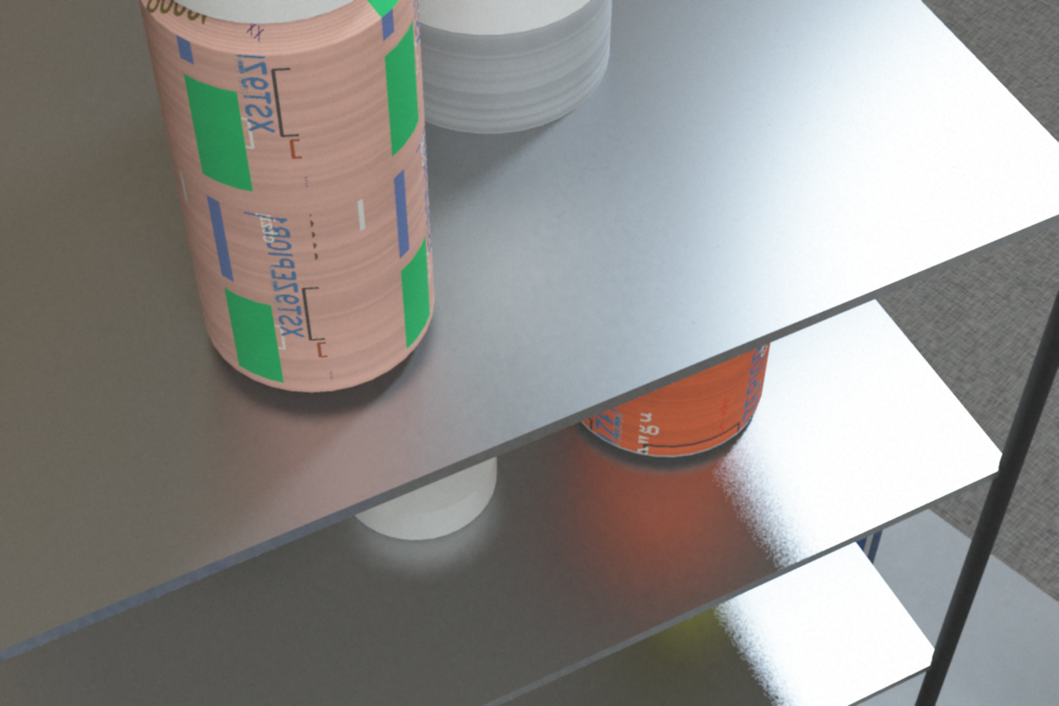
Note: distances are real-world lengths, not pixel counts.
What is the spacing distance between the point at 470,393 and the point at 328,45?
0.426 ft

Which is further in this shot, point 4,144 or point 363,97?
point 4,144

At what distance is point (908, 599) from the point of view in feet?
3.160

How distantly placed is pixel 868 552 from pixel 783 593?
162mm

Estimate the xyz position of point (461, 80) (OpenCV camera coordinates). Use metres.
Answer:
(-0.020, -0.081, 0.557)

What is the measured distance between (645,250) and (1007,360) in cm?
136.1

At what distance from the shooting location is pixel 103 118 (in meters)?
0.576

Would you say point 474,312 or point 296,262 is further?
point 474,312

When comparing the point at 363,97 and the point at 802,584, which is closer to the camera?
the point at 363,97

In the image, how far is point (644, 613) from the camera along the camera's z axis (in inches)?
24.78

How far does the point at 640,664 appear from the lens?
2.545ft

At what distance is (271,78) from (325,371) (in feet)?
0.346

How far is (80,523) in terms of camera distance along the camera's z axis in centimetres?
48.4

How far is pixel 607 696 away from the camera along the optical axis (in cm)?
76.6

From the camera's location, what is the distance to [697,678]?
0.772 meters

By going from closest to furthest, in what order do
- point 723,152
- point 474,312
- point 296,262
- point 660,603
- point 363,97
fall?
1. point 363,97
2. point 296,262
3. point 474,312
4. point 723,152
5. point 660,603

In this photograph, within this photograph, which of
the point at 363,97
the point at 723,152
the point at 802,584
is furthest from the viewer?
the point at 802,584

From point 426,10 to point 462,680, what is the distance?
21.9 centimetres

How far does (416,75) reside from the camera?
0.448 metres

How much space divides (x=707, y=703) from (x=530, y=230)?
290 millimetres

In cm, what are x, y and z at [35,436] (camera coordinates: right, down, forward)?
(-13.2, 2.2, 50.1)

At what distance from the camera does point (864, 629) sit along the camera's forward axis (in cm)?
78.6

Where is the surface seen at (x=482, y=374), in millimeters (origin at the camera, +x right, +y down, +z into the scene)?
(-13, 6, 515)
